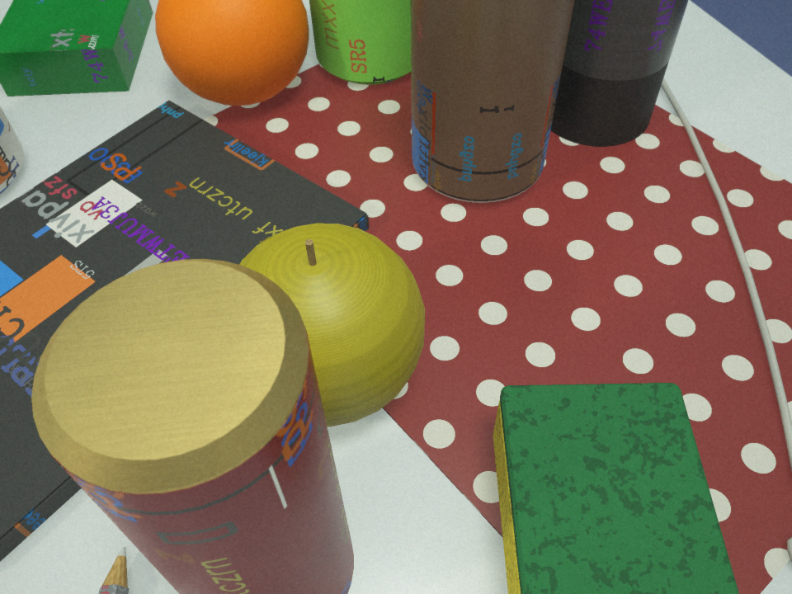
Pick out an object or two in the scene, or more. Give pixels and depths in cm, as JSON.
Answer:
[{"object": "can", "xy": [200, 429], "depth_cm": 12.6}]

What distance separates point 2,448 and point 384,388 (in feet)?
0.469

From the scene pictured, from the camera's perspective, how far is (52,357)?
0.446 ft

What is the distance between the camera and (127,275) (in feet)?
0.485

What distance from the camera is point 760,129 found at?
37.5 centimetres

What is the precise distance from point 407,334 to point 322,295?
0.033 metres

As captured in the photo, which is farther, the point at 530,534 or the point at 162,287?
the point at 530,534

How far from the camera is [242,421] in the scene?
0.127 metres

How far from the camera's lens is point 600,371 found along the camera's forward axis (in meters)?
0.285

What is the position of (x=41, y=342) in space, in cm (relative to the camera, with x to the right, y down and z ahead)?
(-14.3, 1.8, 28.9)

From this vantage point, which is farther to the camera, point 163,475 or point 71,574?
point 71,574

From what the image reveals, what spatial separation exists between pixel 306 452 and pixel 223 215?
8.05 inches

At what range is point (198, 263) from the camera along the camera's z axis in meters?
0.150

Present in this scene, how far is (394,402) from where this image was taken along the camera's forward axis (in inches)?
10.99

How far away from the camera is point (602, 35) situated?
0.320 meters

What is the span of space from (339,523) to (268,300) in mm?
82

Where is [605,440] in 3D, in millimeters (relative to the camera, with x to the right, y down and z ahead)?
(67, 46, 229)

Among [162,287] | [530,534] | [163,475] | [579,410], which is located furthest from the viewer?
[579,410]
